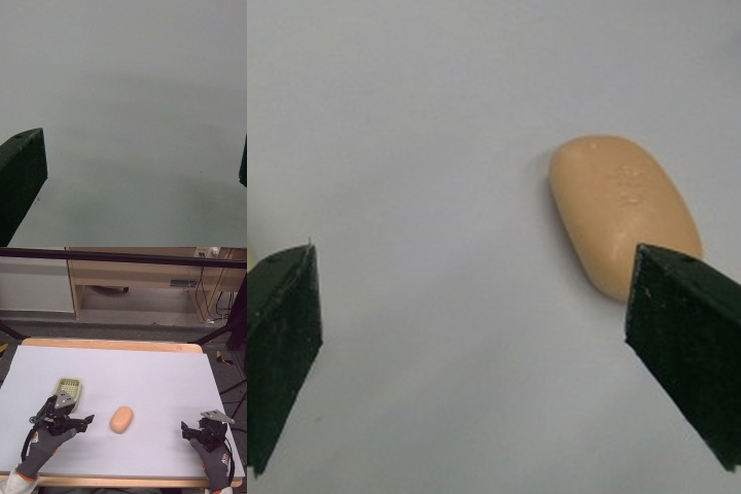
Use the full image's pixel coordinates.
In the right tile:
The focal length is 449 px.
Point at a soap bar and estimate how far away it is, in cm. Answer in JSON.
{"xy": [622, 213], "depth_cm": 19.1}
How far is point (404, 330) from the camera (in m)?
0.185
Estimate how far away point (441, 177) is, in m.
0.232
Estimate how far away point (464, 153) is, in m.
0.242
